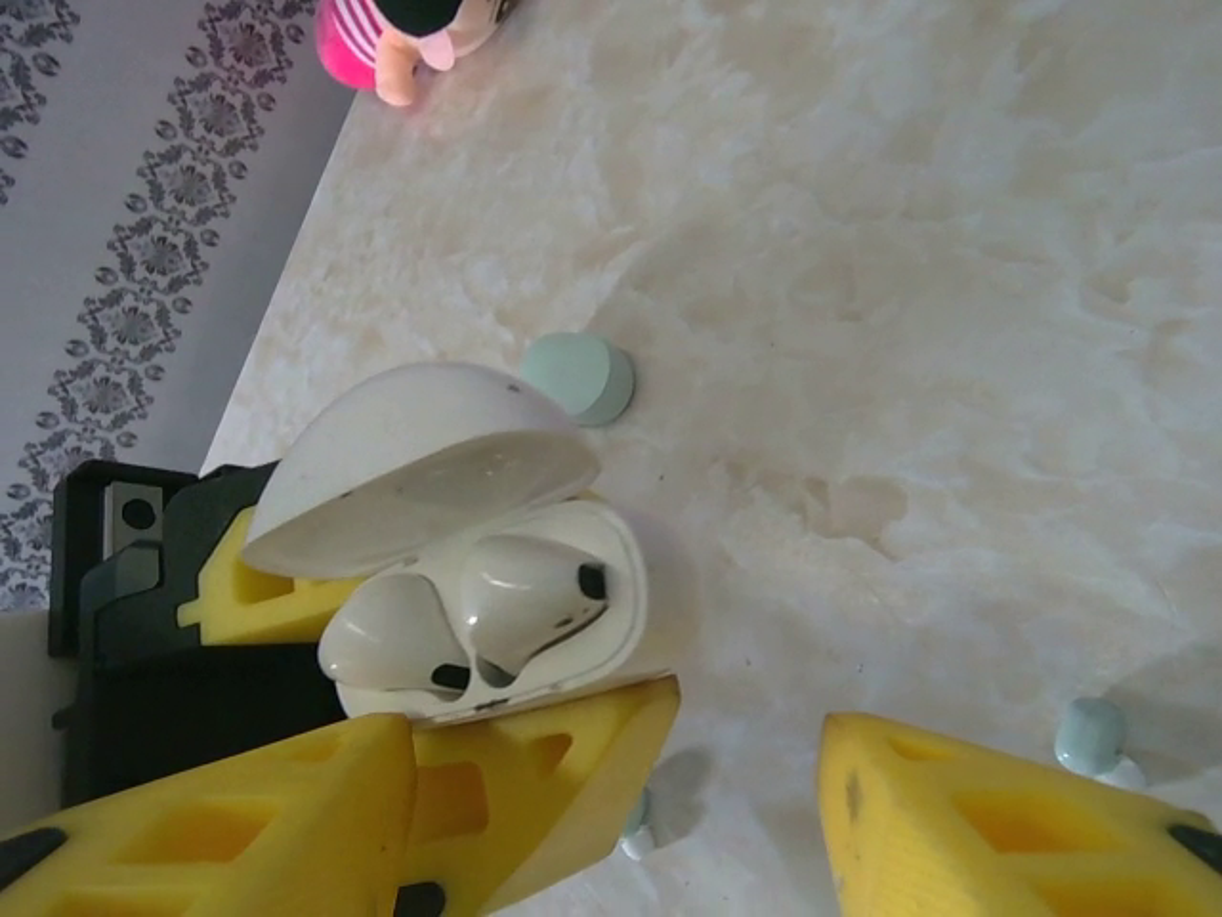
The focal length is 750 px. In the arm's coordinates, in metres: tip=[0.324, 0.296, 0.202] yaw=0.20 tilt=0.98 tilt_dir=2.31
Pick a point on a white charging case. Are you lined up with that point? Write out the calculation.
White charging case: pixel (440, 457)
Where the gripper would land if it went straight down: (616, 750)
Error right in the image ≈ 0.004 m
Error up in the image ≈ 0.029 m
Image right, in the arm's axes = (cos(yaw), sin(yaw)) = (cos(0.20), sin(0.20)) = (0.980, 0.199)
Image up, in the arm's axes = (-sin(yaw), cos(yaw)) = (-0.199, 0.980)
Move = error right × image right + error up × image up = 0.004 × (0.980, 0.199) + 0.029 × (-0.199, 0.980) = (-0.002, 0.029) m
Target = tip + move = (0.324, 0.296) + (-0.002, 0.029) = (0.322, 0.325) m
Length of the move = √((-0.002)² + 0.029²) = 0.029 m
Lined up (within 0.02 m)? 0.029 ≥ 0.02, so no
